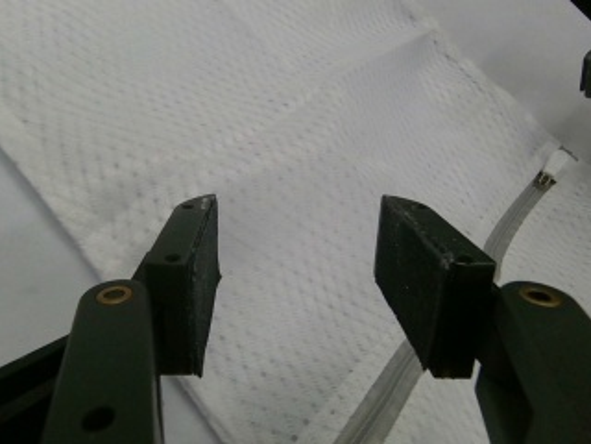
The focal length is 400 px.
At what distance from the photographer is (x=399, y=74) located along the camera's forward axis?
0.877 ft

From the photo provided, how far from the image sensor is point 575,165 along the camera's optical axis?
306mm

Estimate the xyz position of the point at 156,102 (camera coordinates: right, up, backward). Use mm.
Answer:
(-65, 56, -181)

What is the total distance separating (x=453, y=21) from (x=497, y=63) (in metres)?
0.05

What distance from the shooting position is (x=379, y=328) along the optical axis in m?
0.18

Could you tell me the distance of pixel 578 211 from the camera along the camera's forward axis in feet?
0.92

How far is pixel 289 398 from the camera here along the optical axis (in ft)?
0.49

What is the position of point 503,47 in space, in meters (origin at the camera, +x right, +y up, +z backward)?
(0.169, 0.143, -0.343)

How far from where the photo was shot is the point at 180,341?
0.08 m

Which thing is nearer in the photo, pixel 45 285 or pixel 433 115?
pixel 45 285

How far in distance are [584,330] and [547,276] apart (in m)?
0.20

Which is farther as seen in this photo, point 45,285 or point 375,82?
point 375,82

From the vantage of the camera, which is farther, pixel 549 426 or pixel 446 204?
pixel 446 204

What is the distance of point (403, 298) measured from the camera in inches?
3.72

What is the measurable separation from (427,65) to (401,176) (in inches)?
4.30

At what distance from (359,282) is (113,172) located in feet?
0.38

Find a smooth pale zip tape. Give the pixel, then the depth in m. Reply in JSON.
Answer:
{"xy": [514, 217], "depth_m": 0.251}

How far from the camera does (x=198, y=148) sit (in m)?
0.18
